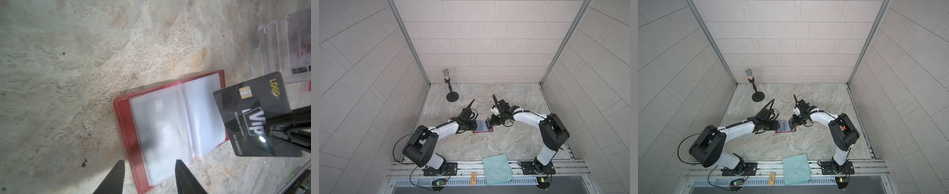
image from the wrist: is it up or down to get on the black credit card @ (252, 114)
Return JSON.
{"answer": "up"}

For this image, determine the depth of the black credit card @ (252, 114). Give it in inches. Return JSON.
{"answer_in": 4.9}

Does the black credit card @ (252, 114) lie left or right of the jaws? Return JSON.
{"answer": "right"}

